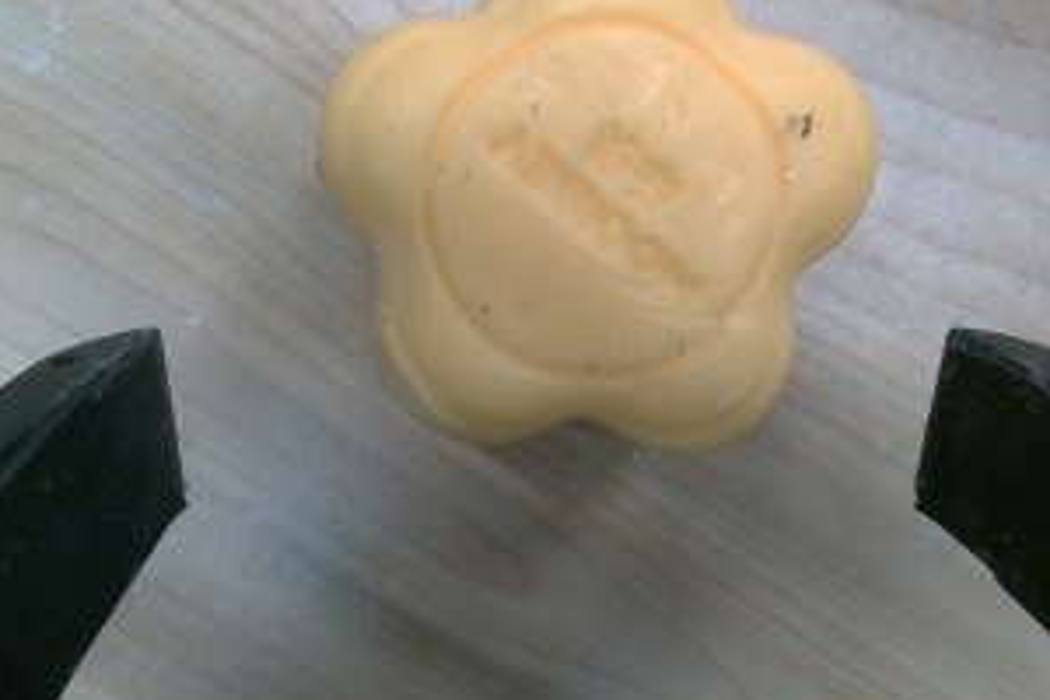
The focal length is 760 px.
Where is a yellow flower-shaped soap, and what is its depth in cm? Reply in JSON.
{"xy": [603, 152], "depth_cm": 7.9}
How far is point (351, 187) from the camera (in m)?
0.086
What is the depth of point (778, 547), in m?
0.123
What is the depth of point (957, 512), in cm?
8.0
